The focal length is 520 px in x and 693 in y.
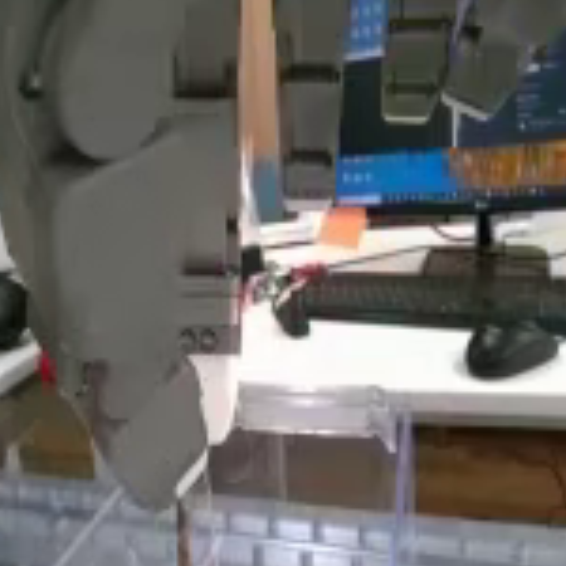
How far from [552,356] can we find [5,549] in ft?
1.680

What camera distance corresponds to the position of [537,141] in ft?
2.584

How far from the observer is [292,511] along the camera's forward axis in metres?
0.248

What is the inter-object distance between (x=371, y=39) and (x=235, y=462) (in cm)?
75.9

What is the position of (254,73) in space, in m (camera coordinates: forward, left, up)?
(2.642, 0.146, 0.814)

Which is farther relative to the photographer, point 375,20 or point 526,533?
point 375,20

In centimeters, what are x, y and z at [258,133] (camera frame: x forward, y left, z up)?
(268.7, 12.8, 58.7)

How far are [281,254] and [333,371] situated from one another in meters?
0.549

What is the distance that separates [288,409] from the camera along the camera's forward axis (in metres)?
0.249

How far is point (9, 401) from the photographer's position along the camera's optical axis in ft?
2.327

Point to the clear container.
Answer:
(401, 507)

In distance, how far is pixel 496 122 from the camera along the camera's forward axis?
810mm

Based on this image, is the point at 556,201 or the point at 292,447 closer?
the point at 292,447

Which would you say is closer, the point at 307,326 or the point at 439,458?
the point at 307,326

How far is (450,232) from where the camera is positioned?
1.084 meters

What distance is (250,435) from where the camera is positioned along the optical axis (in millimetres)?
250

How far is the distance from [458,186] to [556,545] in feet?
2.146

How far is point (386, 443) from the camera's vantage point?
227mm
